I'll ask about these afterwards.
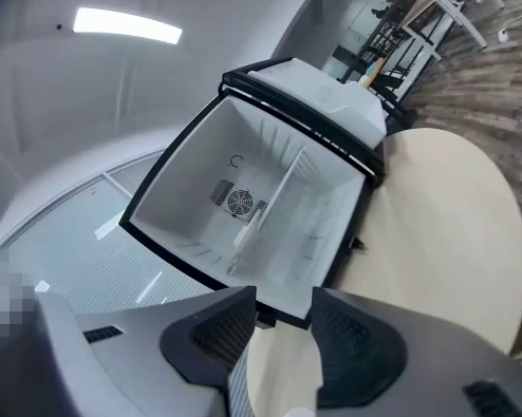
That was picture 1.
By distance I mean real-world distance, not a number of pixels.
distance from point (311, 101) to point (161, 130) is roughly 246.5 centimetres
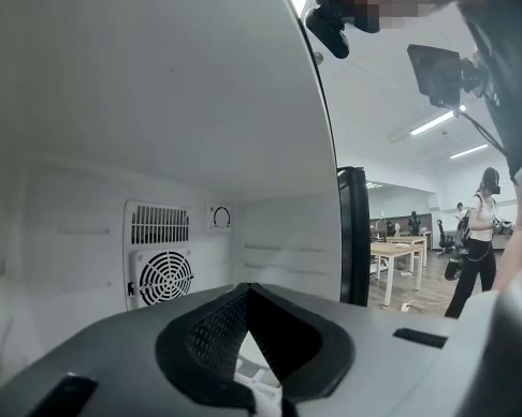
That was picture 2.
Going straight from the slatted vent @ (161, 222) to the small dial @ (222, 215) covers 12.6 centimetres.
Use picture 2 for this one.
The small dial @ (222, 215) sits 30.8 centimetres from the camera.
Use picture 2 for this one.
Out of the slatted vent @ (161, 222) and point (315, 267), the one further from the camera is point (315, 267).
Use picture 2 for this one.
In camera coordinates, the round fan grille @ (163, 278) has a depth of 18.2 centimetres.
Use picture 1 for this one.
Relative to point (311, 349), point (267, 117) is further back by 10.5 centimetres.
